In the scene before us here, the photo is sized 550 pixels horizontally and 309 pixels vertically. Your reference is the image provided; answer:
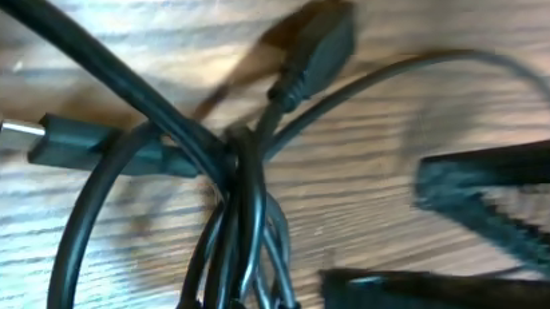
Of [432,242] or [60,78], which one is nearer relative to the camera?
[60,78]

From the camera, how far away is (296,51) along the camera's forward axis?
121 millimetres

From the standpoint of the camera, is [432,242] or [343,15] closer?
[343,15]

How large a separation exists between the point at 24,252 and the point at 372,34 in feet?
0.401

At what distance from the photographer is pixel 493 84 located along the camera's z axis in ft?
0.637

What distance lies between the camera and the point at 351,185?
0.167 m

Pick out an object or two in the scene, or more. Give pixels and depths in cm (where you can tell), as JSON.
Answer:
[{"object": "cables", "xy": [230, 174]}, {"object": "small plug", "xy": [36, 138], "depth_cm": 9.2}]

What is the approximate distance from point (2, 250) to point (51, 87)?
4.4cm

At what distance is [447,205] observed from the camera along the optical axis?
0.563 feet

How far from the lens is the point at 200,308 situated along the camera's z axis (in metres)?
0.085

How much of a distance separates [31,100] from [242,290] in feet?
0.210

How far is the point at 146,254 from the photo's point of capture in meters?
0.126

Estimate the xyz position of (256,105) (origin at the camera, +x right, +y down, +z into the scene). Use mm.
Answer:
(-6, -15, 130)

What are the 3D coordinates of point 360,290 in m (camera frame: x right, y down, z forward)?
(0.020, 0.032, 0.105)

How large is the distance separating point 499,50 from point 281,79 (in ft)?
0.374

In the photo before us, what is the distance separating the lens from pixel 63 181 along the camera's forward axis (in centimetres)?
10.5

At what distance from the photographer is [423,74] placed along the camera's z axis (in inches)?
6.57

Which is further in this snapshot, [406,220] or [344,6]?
[406,220]
